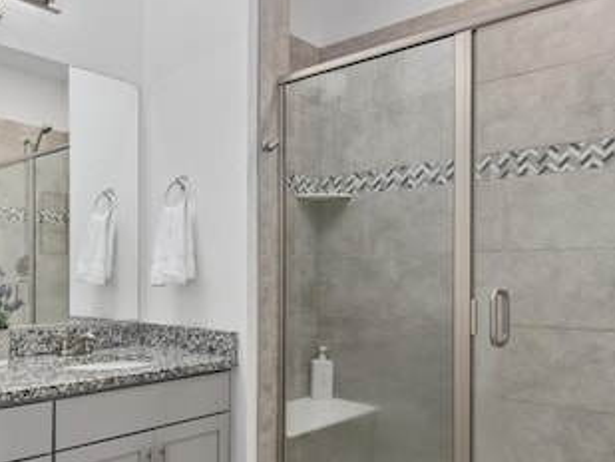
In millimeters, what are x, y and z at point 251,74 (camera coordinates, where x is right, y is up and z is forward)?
(-230, 596, 2436)

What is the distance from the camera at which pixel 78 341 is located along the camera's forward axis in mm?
2328

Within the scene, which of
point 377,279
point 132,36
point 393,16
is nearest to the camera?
point 377,279

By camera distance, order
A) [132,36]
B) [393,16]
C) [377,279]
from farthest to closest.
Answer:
[393,16] > [132,36] > [377,279]

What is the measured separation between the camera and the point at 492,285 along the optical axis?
203 cm

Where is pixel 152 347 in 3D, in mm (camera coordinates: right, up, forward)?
(-672, -503, 2538)

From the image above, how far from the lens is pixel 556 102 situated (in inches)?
83.3

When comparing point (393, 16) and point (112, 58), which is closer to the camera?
point (112, 58)

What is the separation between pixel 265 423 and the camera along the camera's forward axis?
234 cm

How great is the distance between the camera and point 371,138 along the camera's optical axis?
7.58 ft

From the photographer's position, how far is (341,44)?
340 cm

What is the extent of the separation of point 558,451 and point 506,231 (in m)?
0.73

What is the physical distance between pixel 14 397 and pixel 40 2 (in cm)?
144

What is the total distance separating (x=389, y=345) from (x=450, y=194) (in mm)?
549

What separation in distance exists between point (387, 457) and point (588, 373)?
26.8 inches

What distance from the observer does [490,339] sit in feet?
6.65

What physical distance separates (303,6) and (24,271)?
2021mm

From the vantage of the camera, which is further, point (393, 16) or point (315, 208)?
point (393, 16)

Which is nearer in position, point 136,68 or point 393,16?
point 136,68

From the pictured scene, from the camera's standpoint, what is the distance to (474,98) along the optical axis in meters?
2.09

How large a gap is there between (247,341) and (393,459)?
26.1 inches

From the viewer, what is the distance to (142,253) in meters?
2.64

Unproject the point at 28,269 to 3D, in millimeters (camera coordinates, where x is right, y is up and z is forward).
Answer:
(-1092, -146, 2238)
